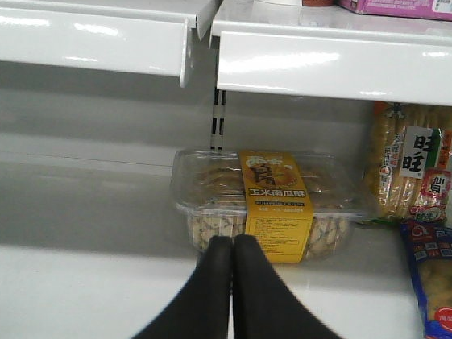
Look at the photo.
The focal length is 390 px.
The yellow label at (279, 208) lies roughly 32.1 centimetres from the fingertips.
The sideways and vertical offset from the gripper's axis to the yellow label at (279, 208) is 5.3 centimetres to the right and 13.1 centimetres down.
